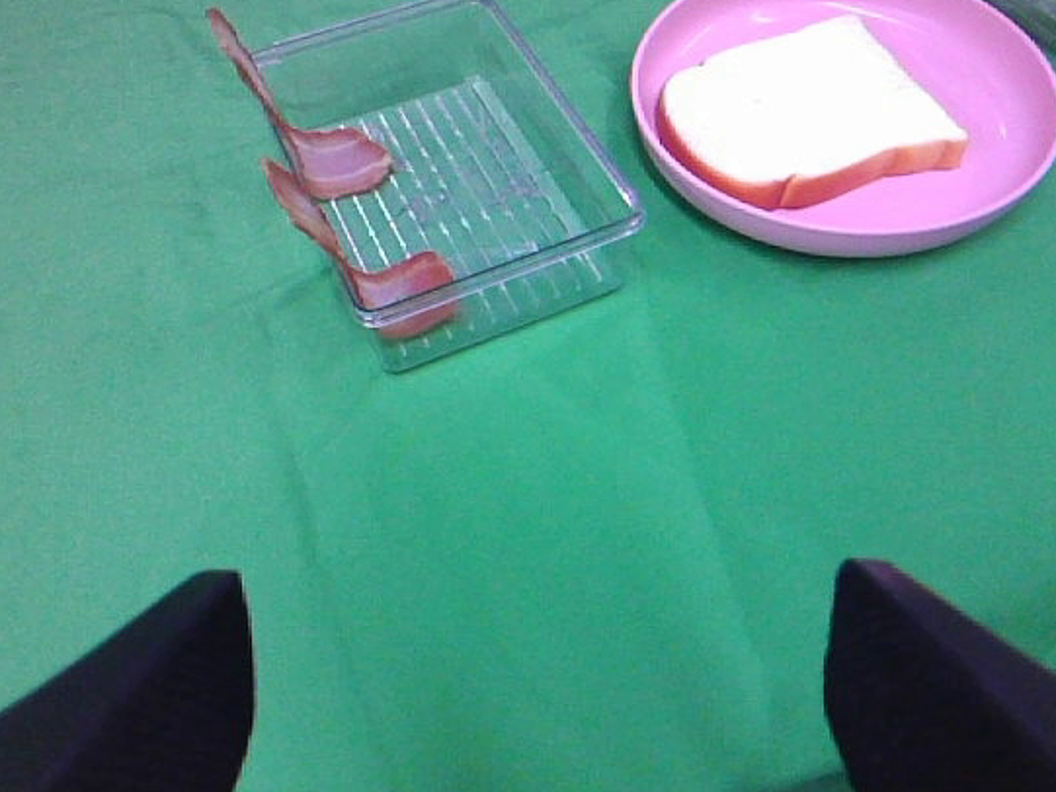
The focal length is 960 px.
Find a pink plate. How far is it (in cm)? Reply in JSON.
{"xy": [974, 61], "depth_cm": 51.7}
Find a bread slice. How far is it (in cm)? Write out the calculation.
Position in the image: (793, 119)
Endpoints: (670, 150), (917, 86)
Size in the image = √((917 - 670)² + (150 - 86)²) = 255 px
True size ≈ 12.9 cm
Distance = focal length × true size / size in the image = 960 × 12.9 / 255 = 48.6 cm
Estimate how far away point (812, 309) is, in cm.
44.1
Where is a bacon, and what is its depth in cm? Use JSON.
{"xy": [424, 272], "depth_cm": 45.3}
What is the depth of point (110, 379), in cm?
43.0
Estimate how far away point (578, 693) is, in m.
0.345
